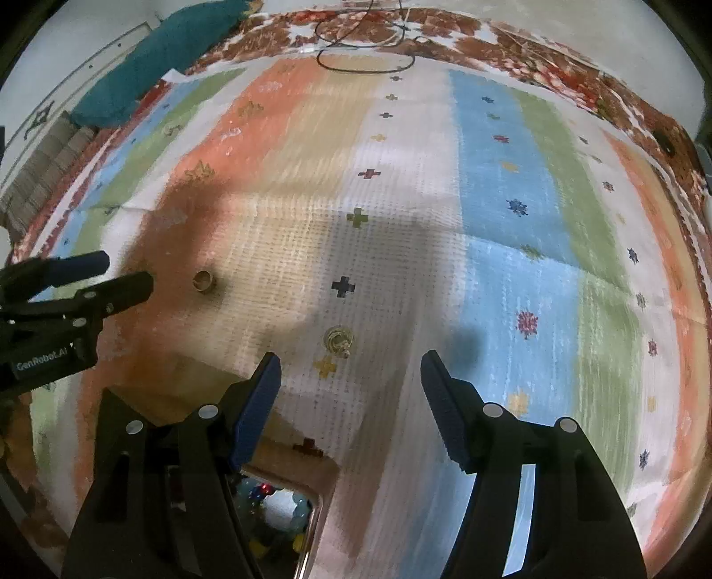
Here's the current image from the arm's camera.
The jewelry box located at (285, 511) sits 5 inches from the camera.
Measured from the camera, the surface at (447, 495) is 5 inches away.
The 3D distance between the jewelry box located at (285, 511) and the surface at (391, 477) comes to 3 inches.
The vector from the surface at (551, 375) to the surface at (447, 495) has a length of 4 inches.
When the surface at (391, 477) and the surface at (172, 359) are compared by camera distance, the farther is the surface at (172, 359).
Of the surface at (351, 158) and the surface at (551, 375), the one sitting further away is the surface at (351, 158).
Looking through the camera, the surface at (189, 163) is about 10 inches away.
